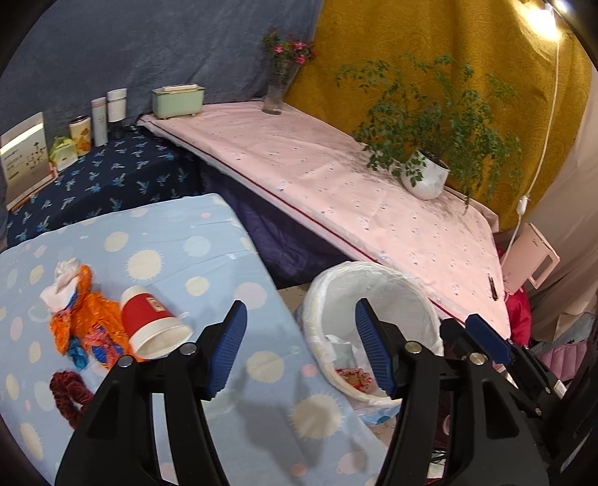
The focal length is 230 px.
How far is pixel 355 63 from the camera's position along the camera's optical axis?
74.5 centimetres

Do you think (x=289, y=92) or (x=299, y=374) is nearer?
(x=299, y=374)

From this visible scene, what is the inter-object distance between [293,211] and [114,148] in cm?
71.7

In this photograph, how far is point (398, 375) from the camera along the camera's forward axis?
0.07 meters

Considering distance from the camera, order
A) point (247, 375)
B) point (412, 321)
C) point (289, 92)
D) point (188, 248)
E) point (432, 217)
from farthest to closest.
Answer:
point (289, 92) > point (432, 217) > point (412, 321) > point (188, 248) > point (247, 375)

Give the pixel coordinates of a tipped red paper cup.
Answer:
(149, 322)

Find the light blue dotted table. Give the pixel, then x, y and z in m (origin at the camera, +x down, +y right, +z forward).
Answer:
[186, 254], at (0.019, -0.185, 0.344)

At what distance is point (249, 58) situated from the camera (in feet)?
2.71

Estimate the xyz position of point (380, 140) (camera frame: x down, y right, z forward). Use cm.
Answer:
(-30.9, 24.5, 61.9)

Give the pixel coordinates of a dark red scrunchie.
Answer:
(69,393)

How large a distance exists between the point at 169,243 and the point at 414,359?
1.267 ft

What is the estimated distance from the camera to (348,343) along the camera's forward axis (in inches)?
20.01

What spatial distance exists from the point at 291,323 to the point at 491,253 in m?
0.72

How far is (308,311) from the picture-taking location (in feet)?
1.03

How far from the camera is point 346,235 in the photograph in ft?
1.43

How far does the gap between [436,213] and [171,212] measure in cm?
74.2

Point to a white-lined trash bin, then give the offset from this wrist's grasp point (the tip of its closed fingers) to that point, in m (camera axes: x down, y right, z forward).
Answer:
[373, 288], offset (0.056, 0.148, 0.304)

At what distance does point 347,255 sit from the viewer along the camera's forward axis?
44.3 cm

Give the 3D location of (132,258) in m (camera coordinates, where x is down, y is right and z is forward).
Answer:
(0.026, -0.273, 0.303)

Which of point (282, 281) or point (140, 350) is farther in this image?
point (282, 281)

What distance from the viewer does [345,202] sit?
1.692 feet
